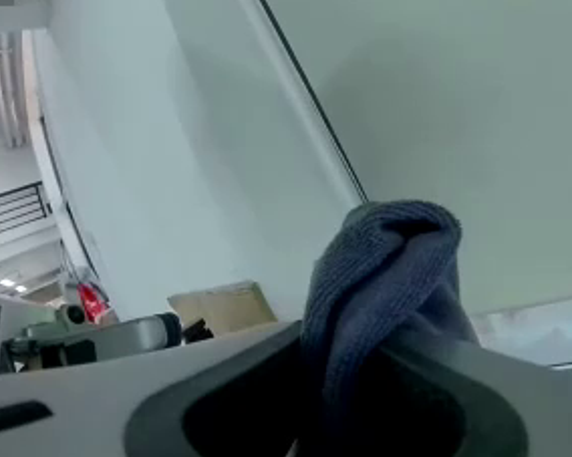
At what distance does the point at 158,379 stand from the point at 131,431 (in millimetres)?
21

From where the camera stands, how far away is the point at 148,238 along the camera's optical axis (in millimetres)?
908

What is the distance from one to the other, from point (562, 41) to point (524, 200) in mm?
227

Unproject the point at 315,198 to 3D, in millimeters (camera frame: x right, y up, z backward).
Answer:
(51, 53, -531)

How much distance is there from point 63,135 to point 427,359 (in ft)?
6.764

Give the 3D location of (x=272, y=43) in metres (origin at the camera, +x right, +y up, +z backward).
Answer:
(-0.038, 0.379, -0.558)

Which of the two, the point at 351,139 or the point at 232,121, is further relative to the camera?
the point at 351,139

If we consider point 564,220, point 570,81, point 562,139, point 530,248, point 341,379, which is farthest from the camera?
point 530,248

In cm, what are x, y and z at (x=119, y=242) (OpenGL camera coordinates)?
(-69.6, -7.3, -123.9)

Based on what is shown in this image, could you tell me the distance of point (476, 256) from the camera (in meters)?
0.443

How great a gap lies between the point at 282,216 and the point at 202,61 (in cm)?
29.5

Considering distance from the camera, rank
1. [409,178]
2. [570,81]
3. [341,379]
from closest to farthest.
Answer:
[341,379] < [570,81] < [409,178]

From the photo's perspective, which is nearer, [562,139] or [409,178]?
[562,139]

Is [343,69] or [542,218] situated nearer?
[542,218]

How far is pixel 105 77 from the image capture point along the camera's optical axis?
0.774 metres

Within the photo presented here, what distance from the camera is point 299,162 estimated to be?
532 millimetres

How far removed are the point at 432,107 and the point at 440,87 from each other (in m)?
0.034

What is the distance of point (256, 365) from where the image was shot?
0.291 feet

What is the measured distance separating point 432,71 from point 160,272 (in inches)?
36.06

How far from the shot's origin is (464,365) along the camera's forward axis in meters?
0.074

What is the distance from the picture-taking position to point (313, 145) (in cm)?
56.4

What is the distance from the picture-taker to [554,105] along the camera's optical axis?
27.4 cm

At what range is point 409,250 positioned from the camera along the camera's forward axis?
0.298 ft
